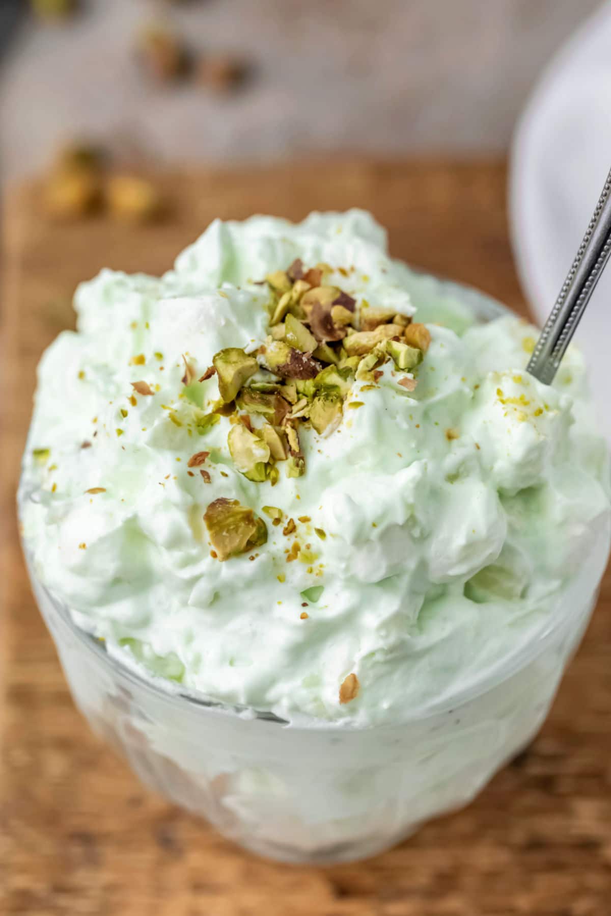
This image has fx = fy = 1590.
real distance the scattered nut on board seen at (74, 182) to the point at (278, 398) (centimeters) ... 14
the pistachio nut piece seen at (233, 527) or the scattered nut on board seen at (74, 182) farther away ... scattered nut on board
depth reading for the point at (320, 201) (centimeters) ... 34
